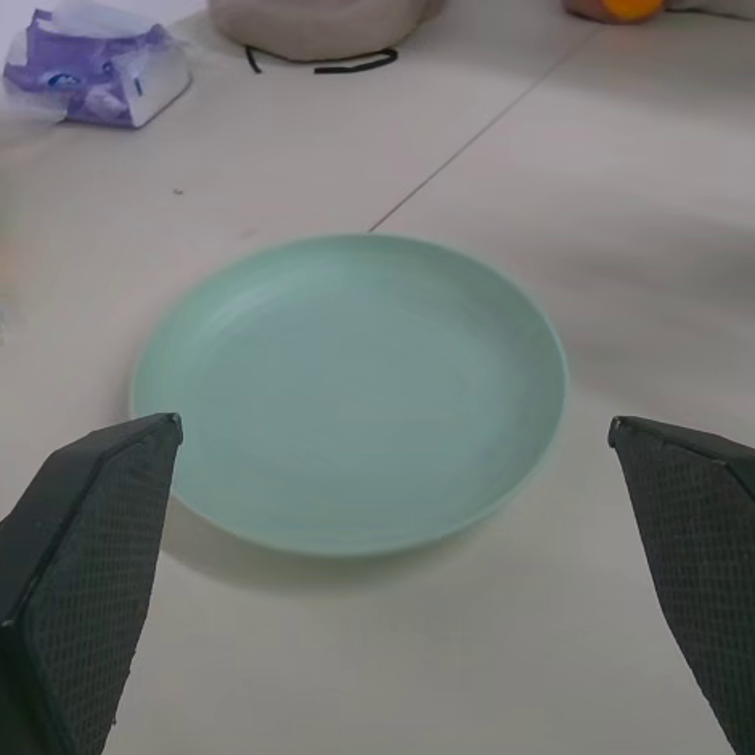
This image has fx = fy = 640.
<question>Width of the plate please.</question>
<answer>About 19.2 cm, judging by the image.</answer>
